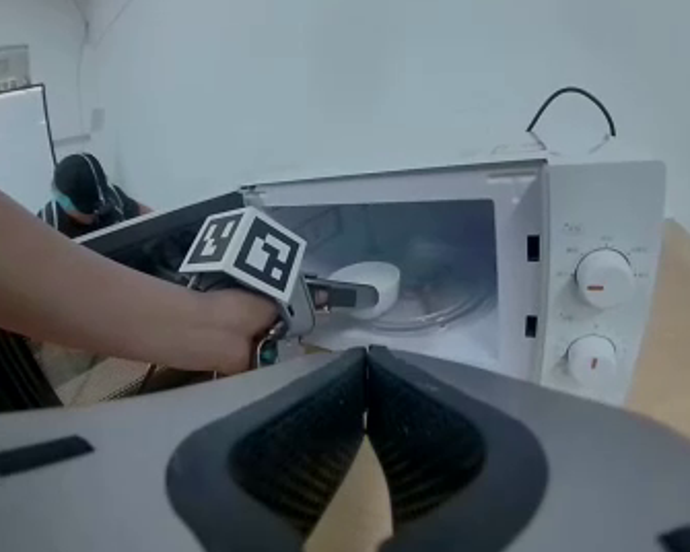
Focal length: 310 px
Find the bowl and give the pixel.

<388, 283>

what depth is the control knobs @ <604, 274> at
Roughly is fine. Reply in plain English.

Close to 0.16 m.

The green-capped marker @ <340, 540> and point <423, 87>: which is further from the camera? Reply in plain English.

I can't find the green-capped marker in this picture.

Compute the depth of point <112, 108> in camera coordinates. Roughly is fine. Reply in plain English.

The depth is 1.54 m.

